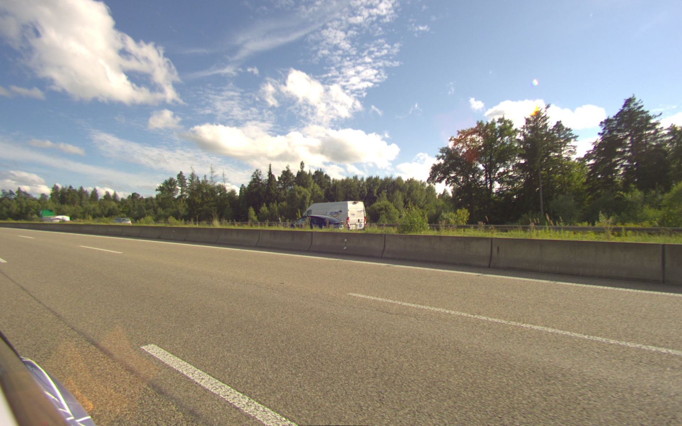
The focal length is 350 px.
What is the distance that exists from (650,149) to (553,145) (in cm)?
1432

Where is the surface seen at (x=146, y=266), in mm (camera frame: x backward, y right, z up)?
(-10725, -5722, -1601)

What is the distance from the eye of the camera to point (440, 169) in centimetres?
7116

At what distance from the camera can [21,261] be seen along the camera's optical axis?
1225 centimetres

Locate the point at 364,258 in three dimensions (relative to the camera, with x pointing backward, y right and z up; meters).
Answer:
(-11.91, 0.97, -1.54)

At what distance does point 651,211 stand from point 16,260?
53.9m

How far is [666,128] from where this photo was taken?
5690 cm

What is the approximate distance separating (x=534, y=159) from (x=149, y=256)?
62809 millimetres

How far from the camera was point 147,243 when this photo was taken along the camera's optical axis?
20.3 m

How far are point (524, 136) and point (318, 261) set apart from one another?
64057 millimetres

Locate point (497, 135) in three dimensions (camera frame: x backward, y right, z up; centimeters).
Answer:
(-6690, 3047, 1406)

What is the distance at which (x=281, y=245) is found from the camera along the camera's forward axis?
15.4 meters

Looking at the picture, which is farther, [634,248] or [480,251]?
[480,251]

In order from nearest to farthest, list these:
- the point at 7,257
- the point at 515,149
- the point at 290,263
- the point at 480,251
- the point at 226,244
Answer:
the point at 480,251, the point at 290,263, the point at 7,257, the point at 226,244, the point at 515,149

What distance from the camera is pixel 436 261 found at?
10.6m

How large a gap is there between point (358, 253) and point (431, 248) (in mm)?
2724

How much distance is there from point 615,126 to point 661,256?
216 ft

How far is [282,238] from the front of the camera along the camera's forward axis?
15495mm

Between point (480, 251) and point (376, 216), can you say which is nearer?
point (480, 251)

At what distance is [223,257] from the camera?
493 inches

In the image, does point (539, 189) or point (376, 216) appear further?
point (539, 189)

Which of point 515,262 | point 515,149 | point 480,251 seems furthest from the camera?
point 515,149

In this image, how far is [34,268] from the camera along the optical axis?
10.3 metres
